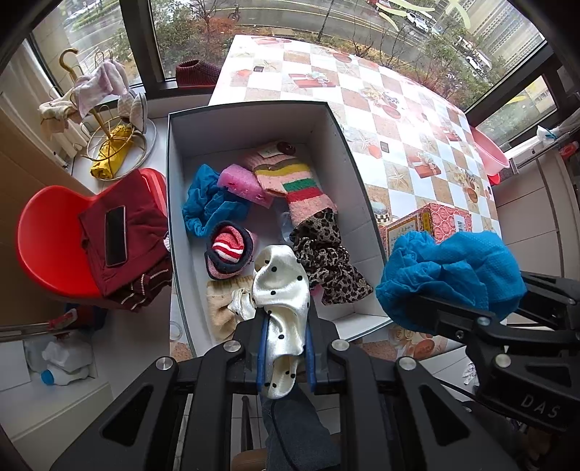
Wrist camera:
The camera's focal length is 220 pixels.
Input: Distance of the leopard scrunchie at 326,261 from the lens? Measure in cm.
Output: roughly 23.5 centimeters
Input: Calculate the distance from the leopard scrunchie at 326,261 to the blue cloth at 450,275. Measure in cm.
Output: roughly 15.0 centimeters
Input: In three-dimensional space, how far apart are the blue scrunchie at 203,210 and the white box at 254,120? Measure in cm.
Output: roughly 13.5 centimeters
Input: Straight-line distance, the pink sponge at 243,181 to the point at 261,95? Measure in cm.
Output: roughly 23.3 centimeters
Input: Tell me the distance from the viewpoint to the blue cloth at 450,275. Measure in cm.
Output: roughly 9.1 centimeters
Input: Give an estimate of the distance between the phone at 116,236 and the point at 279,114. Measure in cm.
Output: roughly 50.3 centimeters
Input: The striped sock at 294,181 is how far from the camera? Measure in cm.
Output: roughly 26.5 centimeters
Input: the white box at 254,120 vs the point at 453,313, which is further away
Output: the white box at 254,120
